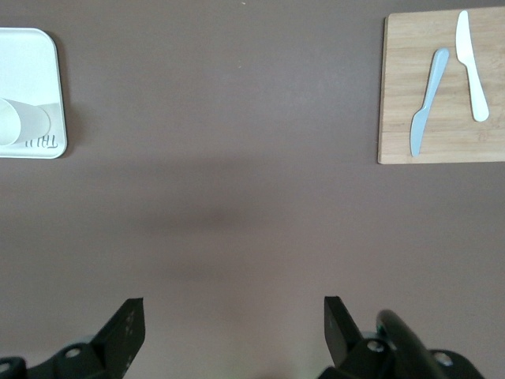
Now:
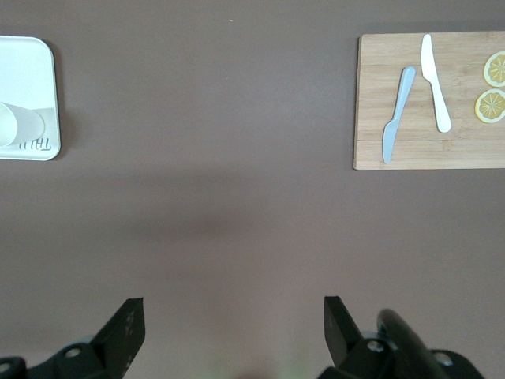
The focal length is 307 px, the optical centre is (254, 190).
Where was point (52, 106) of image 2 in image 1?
[57, 102]
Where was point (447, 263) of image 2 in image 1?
[480, 264]
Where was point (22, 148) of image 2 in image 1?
[28, 146]
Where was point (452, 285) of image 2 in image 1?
[485, 287]
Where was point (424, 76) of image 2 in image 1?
[459, 59]
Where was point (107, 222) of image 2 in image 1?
[117, 221]
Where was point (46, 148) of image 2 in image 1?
[52, 145]
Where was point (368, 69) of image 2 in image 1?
[395, 52]
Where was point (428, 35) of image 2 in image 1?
[465, 12]
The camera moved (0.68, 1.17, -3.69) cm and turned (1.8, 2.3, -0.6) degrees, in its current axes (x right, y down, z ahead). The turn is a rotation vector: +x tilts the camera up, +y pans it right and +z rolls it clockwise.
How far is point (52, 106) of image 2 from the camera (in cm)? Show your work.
Same point in image 1: (57, 102)
Lens distortion: small
Corrected for the turn = (57, 102) rotated by (-1.8, -2.3, 0.6) degrees = (42, 108)
Shift in x = 42 − 52 = -10 px
Pixels from centre = 42 − 254 = -212 px
Depth = (focal length × move right − pixels from centre × move ahead) ÷ shift = (307 × 0.68 − (-212) × (-3.69)) ÷ (-10) = (208.76 − 782.28) ÷ (-10) = -573.52 ÷ (-10) = 57.4 cm
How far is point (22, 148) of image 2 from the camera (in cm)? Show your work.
Same point in image 1: (28, 146)
Lens distortion: small
Corrected for the turn = (28, 146) rotated by (-1.8, -2.3, 0.6) degrees = (10, 152)
Shift in x = 10 − 22 = -12 px
Pixels from centre = 10 − 254 = -244 px
Depth = (focal length × move right − pixels from centre × move ahead) ÷ shift = (307 × 0.68 − (-244) × (-3.69)) ÷ (-12) = (208.76 − 900.36) ÷ (-12) = -691.6 ÷ (-12) = 57.6 cm
